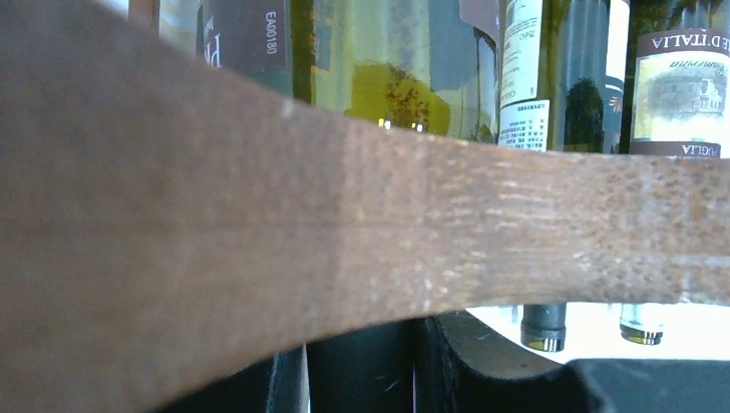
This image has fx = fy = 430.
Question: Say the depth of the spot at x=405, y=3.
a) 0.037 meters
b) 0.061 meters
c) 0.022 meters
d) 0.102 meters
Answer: d

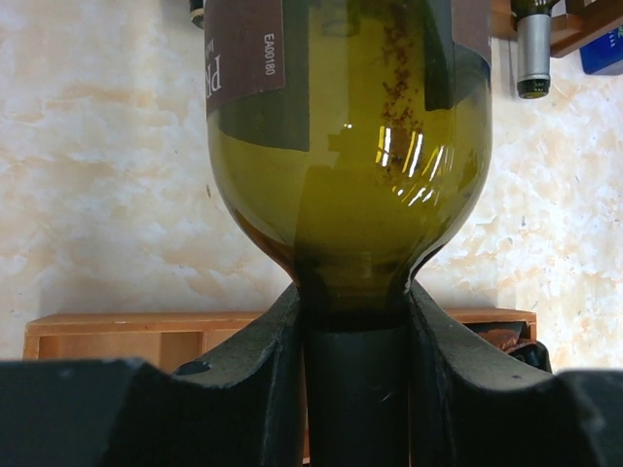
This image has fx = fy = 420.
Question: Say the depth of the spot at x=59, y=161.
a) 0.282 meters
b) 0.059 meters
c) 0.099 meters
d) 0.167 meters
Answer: a

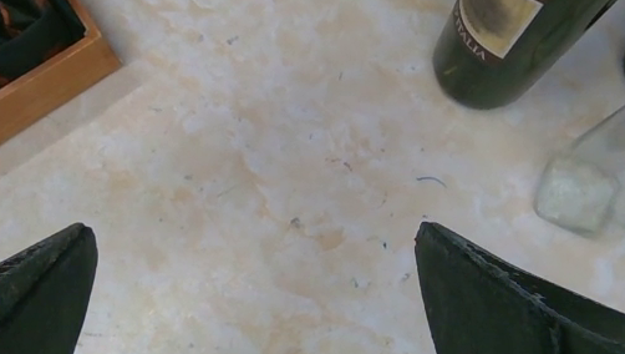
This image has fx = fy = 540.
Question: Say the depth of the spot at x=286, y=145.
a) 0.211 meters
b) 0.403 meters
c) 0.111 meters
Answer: b

